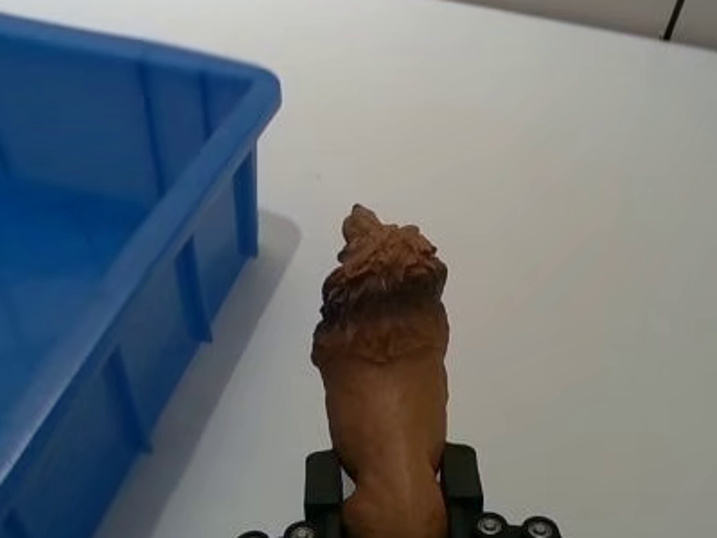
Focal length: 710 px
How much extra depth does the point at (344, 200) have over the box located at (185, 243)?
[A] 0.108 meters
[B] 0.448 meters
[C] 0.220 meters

A

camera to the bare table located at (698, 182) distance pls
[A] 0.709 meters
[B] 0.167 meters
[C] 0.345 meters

C

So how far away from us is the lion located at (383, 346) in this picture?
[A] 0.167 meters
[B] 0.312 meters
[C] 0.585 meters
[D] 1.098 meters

A

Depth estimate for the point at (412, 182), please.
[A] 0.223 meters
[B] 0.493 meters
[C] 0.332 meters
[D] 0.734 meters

C

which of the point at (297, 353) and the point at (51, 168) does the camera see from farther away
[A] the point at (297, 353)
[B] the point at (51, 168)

B

